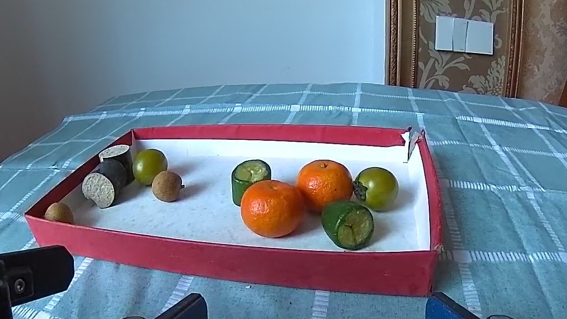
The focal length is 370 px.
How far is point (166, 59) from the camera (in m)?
0.805
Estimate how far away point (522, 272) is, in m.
0.213
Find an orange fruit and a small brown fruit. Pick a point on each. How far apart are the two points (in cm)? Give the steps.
Orange fruit: pixel (270, 205), depth ≈ 23.8 cm
Small brown fruit: pixel (168, 186), depth ≈ 28.3 cm
Offset in the image plane ≈ 9.4 cm
Depth offset = 28.3 - 23.8 = 4.5 cm
Distance = √(offset in the image plane² + depth offset²) = √(9.4² + 4.5²) = 10.4 cm
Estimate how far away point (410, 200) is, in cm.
28.9
